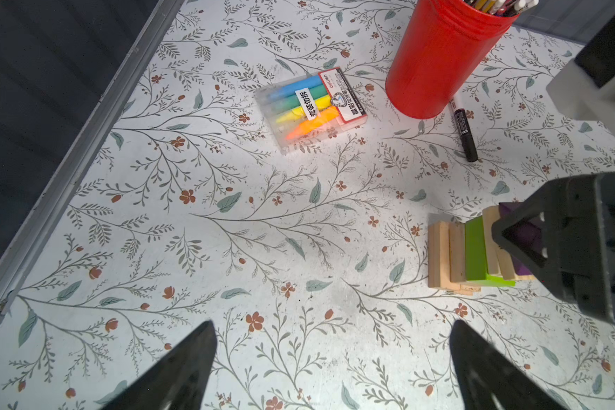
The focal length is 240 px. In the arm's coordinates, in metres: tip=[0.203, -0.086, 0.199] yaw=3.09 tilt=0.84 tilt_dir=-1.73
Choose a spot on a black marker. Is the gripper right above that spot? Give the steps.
Black marker: at (457, 105)
Spot straight below the gripper: (310, 311)
Gap right in the image ≈ 0.226 m
Gap up in the image ≈ 0.282 m
Image right, in the arm's axes = (cos(yaw), sin(yaw)) = (cos(3.09), sin(3.09)) = (-0.999, 0.052)
Image up, in the arm's axes = (-sin(yaw), cos(yaw)) = (-0.052, -0.999)
Move = gap right × image right + gap up × image up = 0.226 × (-0.999, 0.052) + 0.282 × (-0.052, -0.999) = (-0.240, -0.270) m
New position = tip + move = (0.203, -0.086) + (-0.240, -0.270) = (-0.037, -0.356) m
Distance to move = √((-0.240)² + (-0.270)²) = 0.361 m
Lined up (within 0.02 m)? 0.361 ≥ 0.02, so no
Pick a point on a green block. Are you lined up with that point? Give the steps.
Green block: at (478, 276)
Spot straight below the gripper: (310, 311)
Gap right in the image ≈ 0.157 m
Gap up in the image ≈ 0.031 m
Image right, in the arm's axes = (cos(yaw), sin(yaw)) = (cos(3.09), sin(3.09)) = (-0.999, 0.052)
Image up, in the arm's axes = (-sin(yaw), cos(yaw)) = (-0.052, -0.999)
Move = gap right × image right + gap up × image up = 0.157 × (-0.999, 0.052) + 0.031 × (-0.052, -0.999) = (-0.158, -0.023) m
New position = tip + move = (0.203, -0.086) + (-0.158, -0.023) = (0.045, -0.109) m
Distance to move = √((-0.158)² + (-0.023)²) = 0.160 m
Lined up (within 0.02 m)? 0.160 ≥ 0.02, so no
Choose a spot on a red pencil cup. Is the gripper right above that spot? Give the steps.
Red pencil cup: at (452, 34)
Spot straight below the gripper: (310, 311)
Gap right in the image ≈ 0.144 m
Gap up in the image ≈ 0.269 m
Image right, in the arm's axes = (cos(yaw), sin(yaw)) = (cos(3.09), sin(3.09)) = (-0.999, 0.052)
Image up, in the arm's axes = (-sin(yaw), cos(yaw)) = (-0.052, -0.999)
Move = gap right × image right + gap up × image up = 0.144 × (-0.999, 0.052) + 0.269 × (-0.052, -0.999) = (-0.158, -0.261) m
New position = tip + move = (0.203, -0.086) + (-0.158, -0.261) = (0.045, -0.347) m
Distance to move = √((-0.158)² + (-0.261)²) = 0.305 m
Lined up (within 0.02 m)? 0.305 ≥ 0.02, so no
